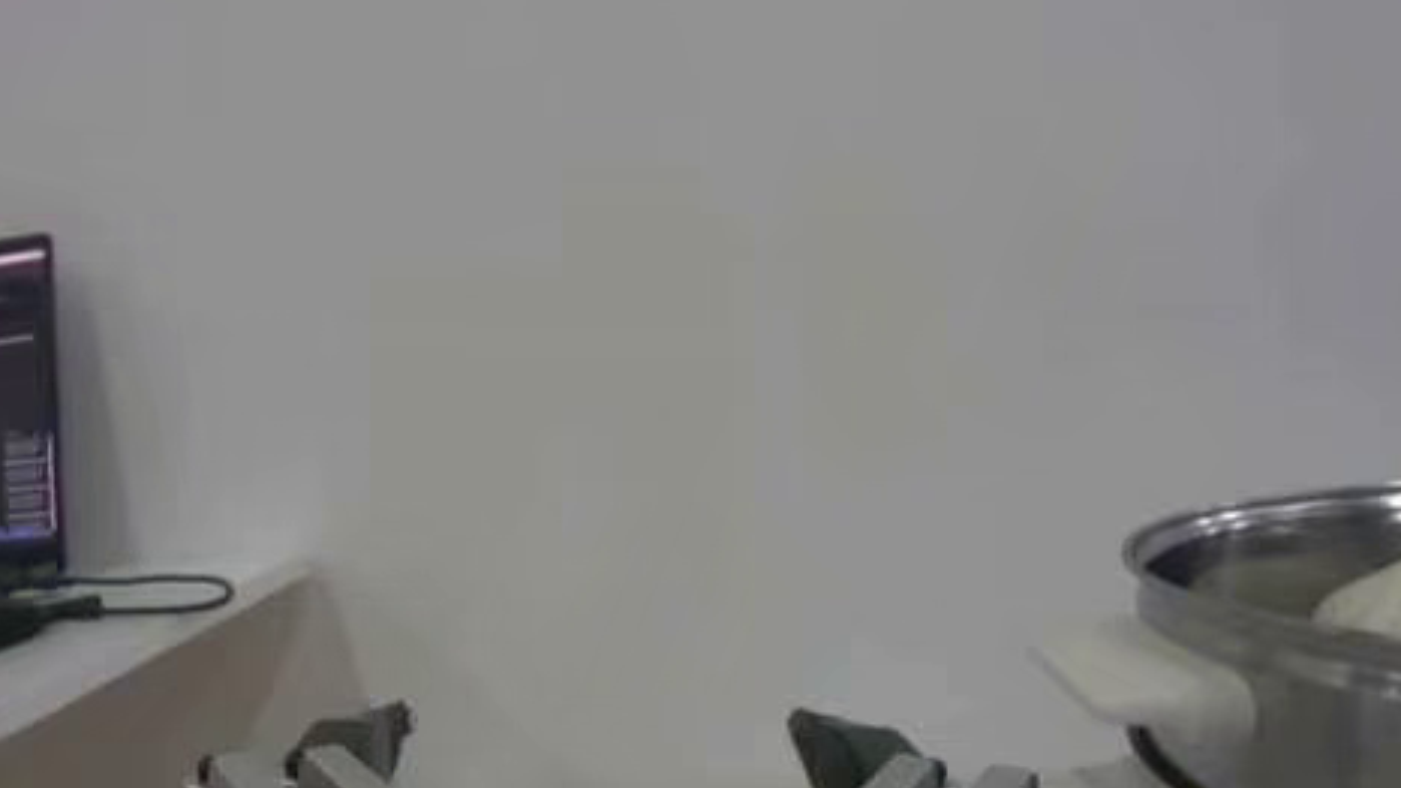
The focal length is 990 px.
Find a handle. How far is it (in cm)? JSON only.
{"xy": [1140, 681], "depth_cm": 32.6}
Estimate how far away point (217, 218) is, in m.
0.73
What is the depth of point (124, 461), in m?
0.76
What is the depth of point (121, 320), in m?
0.75
